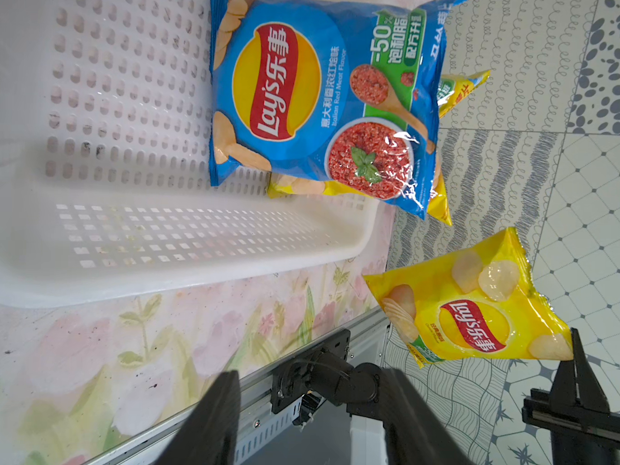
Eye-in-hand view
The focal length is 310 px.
If a grasp were aimed at the exact centre of this view, on which side of the white basket at pixel (64, 78) would the gripper close, right or left? -> Right
Reading the photo right to left like a line of Arabic text, do you come to the white basket at pixel (64, 78) after or before the photo's centre? -> After
